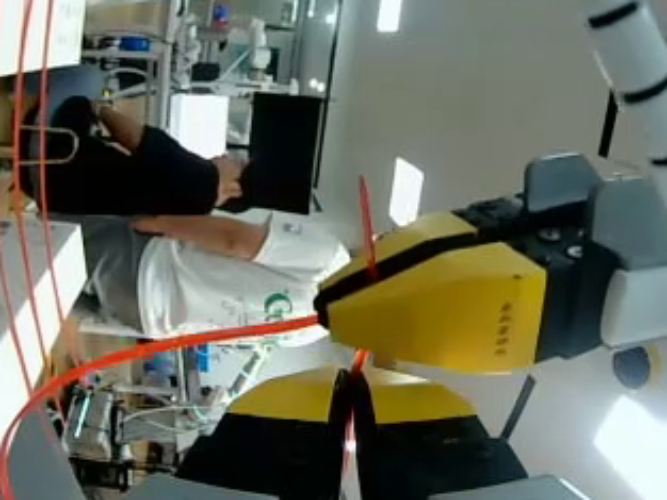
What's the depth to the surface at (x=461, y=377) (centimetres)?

299 centimetres

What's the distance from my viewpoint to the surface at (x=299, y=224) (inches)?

46 inches

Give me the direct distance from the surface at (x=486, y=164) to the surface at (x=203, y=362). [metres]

2.56 metres

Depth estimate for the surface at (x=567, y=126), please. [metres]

1.99 metres

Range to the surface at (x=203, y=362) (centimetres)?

340 centimetres

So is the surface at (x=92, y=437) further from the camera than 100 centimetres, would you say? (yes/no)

yes

